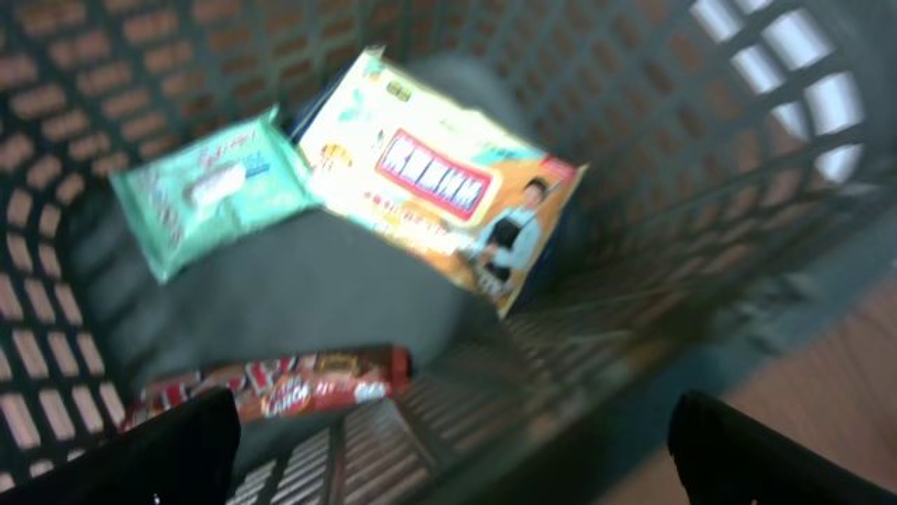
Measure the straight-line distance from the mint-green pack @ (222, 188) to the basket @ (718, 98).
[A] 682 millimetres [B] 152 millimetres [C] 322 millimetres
[C] 322 millimetres
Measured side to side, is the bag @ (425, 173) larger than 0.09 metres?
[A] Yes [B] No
[A] Yes
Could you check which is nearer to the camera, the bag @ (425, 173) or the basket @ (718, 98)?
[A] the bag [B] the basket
[B] the basket
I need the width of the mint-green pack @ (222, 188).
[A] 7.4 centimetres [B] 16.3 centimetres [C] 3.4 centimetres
[A] 7.4 centimetres
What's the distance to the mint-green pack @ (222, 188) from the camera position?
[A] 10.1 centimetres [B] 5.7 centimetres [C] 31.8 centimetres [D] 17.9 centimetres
[C] 31.8 centimetres
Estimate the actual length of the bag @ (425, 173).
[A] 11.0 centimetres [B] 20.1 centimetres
[B] 20.1 centimetres
